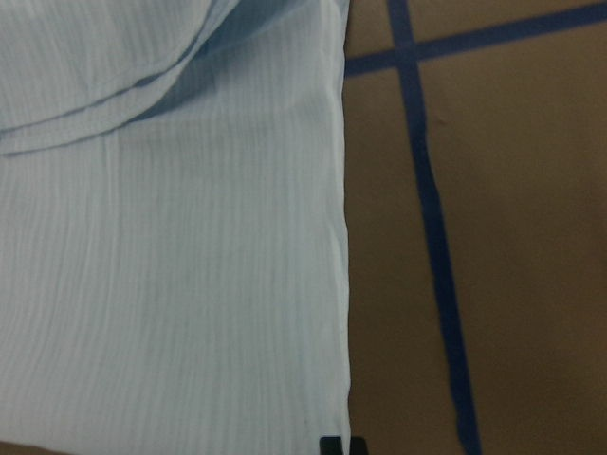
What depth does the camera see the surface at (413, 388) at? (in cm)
Maybe 21.0 cm.

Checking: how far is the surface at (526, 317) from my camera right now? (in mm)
About 204 mm from the camera.

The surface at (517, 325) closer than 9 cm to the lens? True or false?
False

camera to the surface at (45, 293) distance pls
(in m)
Depth: 0.238 m.

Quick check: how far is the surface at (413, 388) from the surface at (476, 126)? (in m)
About 0.129 m, straight-line.

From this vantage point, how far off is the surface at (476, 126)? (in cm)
21.1 cm or so.

